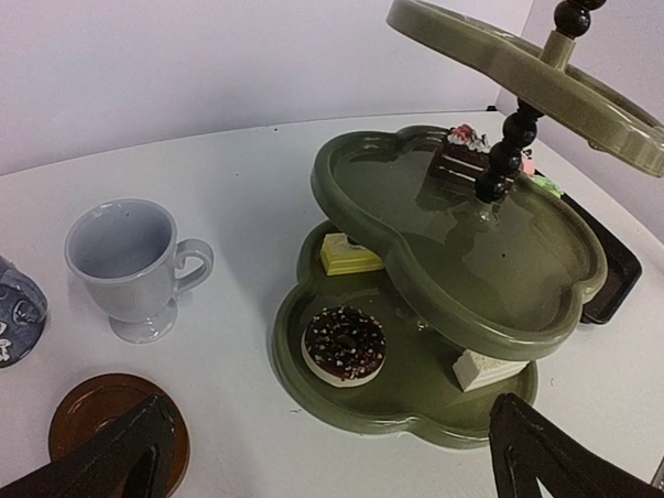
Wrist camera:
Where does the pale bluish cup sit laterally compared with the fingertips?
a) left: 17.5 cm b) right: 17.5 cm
a) left: 17.5 cm
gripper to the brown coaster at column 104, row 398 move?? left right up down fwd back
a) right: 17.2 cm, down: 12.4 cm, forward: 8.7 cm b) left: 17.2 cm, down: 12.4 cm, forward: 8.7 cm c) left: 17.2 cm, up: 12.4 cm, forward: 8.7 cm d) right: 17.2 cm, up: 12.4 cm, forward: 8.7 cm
b) left: 17.2 cm, down: 12.4 cm, forward: 8.7 cm
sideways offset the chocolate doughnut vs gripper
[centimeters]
Right: 0.7 cm.
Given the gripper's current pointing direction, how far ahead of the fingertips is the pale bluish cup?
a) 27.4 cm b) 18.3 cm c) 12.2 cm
b) 18.3 cm
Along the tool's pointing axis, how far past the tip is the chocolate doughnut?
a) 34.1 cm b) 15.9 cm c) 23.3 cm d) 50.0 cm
b) 15.9 cm
